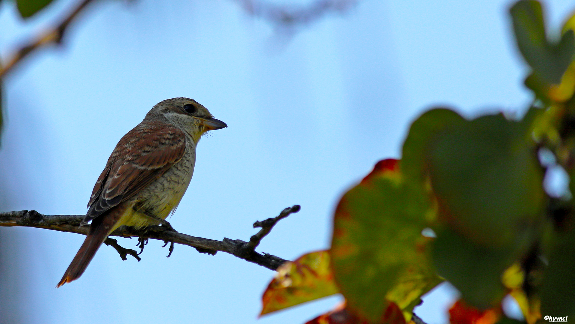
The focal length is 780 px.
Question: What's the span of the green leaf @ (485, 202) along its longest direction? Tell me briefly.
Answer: I make the green leaf @ (485, 202) about 86mm.

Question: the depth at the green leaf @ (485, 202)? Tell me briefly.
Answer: Somewhere near 350mm.

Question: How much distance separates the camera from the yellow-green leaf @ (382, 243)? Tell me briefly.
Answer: I'd estimate 380mm.

